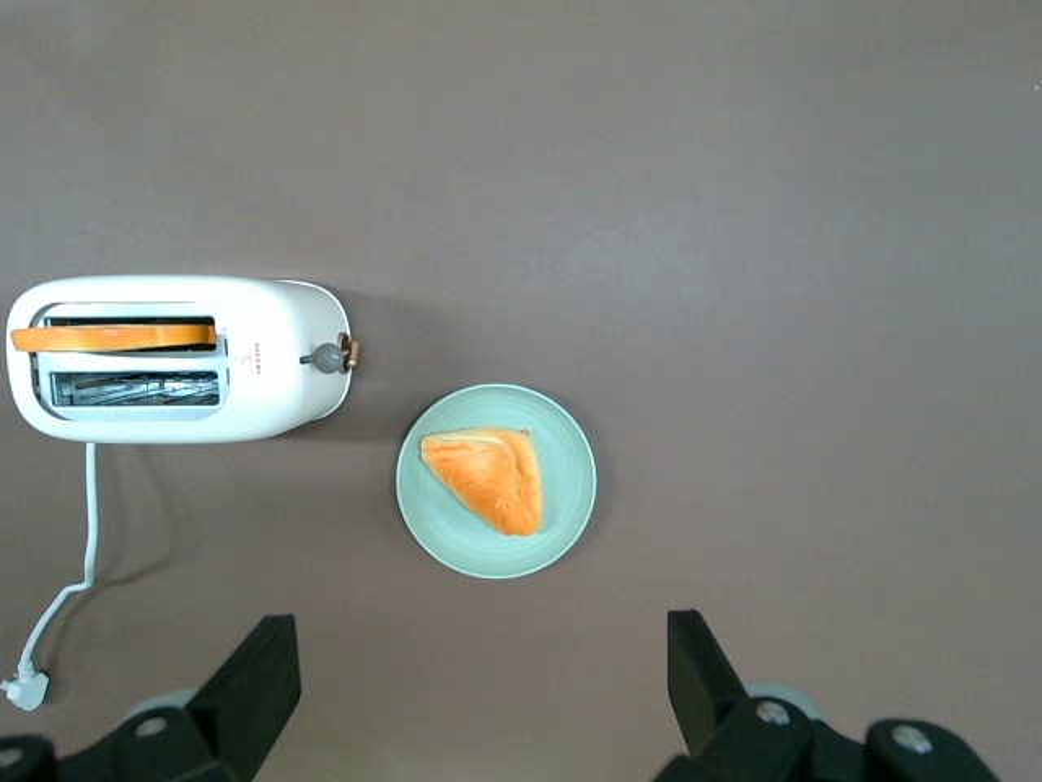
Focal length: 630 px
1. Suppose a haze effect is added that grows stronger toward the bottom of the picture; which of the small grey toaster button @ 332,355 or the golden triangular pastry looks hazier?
The golden triangular pastry
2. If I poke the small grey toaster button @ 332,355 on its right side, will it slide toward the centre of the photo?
No
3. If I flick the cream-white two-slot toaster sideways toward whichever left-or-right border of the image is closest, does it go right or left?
Left
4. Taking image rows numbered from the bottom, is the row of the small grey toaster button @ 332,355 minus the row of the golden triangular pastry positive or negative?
Positive
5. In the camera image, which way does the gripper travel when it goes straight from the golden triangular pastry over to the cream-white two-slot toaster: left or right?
Left
